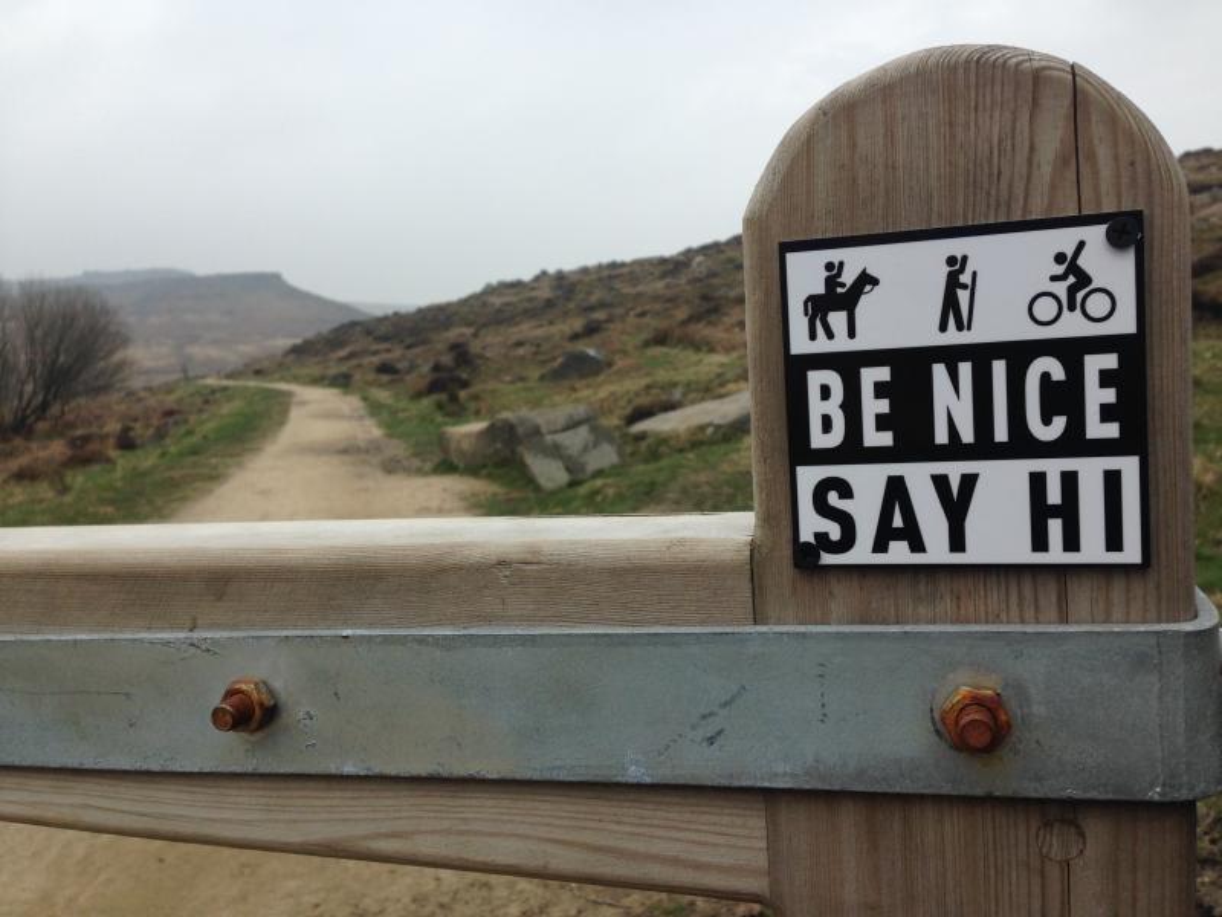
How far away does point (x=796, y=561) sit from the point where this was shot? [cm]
Somewhere near 44.9 cm.
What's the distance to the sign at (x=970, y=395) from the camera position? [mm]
I'd estimate 443 mm.
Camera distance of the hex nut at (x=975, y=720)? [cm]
The hex nut at (x=975, y=720) sits about 43.9 cm away.
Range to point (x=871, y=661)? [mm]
The depth is 444 mm.
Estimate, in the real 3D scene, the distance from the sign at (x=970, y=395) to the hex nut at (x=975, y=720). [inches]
It comes to 3.5 in.
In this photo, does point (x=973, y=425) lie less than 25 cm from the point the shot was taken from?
no
